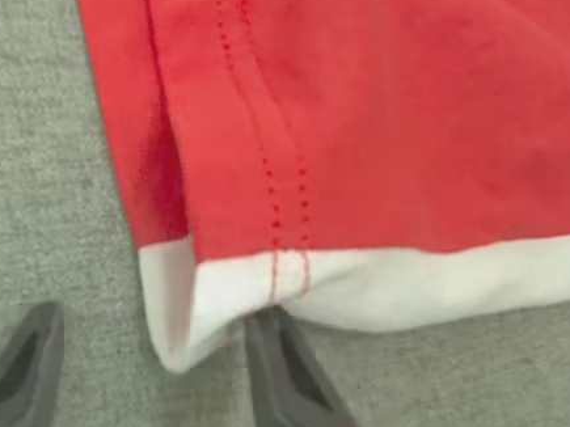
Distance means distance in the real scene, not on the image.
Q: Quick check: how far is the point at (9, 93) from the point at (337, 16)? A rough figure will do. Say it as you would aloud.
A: six centimetres
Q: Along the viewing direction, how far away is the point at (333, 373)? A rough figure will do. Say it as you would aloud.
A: twelve centimetres
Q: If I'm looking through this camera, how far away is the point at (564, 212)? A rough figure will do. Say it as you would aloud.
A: fifteen centimetres
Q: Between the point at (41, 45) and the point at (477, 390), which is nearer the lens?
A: the point at (41, 45)
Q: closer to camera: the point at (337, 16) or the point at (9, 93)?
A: the point at (9, 93)
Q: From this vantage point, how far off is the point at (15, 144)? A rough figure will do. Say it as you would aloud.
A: nine centimetres
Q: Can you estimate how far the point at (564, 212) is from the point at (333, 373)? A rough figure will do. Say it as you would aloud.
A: seven centimetres
